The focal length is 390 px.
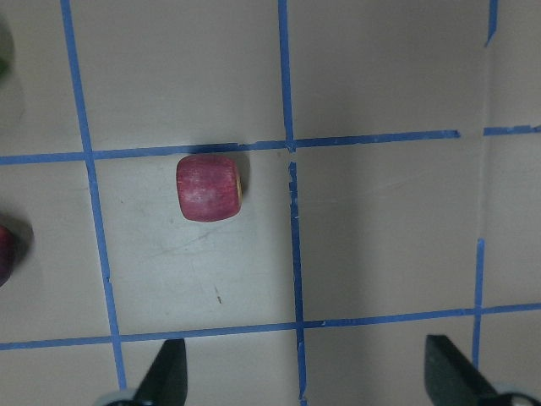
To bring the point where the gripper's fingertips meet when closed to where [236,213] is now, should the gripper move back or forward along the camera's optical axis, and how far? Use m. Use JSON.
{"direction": "forward", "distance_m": 0.278}

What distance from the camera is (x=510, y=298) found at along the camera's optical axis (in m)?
0.523

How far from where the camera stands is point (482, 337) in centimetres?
53.3

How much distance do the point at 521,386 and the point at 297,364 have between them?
1.061 feet

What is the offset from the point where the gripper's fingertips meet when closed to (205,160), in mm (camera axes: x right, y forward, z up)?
(-84, 257, 105)

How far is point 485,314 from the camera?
20.69 inches

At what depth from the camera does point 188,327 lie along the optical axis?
511mm

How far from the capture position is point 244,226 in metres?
0.487

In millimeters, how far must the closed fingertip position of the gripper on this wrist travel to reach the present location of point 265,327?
371

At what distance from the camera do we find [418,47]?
0.452m

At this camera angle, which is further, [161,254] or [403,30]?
[161,254]

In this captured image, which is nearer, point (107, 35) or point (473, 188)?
point (107, 35)

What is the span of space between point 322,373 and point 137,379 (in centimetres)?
24.9

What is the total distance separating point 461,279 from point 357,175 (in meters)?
0.199

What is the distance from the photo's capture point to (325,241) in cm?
49.5

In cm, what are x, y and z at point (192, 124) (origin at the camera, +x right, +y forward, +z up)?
(-9.4, 46.0, 9.4)

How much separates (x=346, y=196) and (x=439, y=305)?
198mm

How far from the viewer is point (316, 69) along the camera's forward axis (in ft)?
1.484

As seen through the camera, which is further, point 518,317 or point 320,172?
point 518,317

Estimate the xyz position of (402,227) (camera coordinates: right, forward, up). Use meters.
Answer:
(0.164, 0.496, -0.029)

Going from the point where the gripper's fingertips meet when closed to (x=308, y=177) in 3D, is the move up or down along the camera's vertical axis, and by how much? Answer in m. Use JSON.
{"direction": "up", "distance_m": 0.091}

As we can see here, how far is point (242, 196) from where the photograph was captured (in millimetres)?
480

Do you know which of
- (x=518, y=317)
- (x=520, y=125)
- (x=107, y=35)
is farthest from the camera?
(x=518, y=317)

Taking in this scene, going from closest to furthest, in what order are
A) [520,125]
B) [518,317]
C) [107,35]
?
[107,35]
[520,125]
[518,317]

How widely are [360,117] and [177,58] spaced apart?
8.75 inches

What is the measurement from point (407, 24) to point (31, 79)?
0.431 metres

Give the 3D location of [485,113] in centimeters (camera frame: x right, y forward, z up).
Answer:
(25.5, 47.0, 10.9)
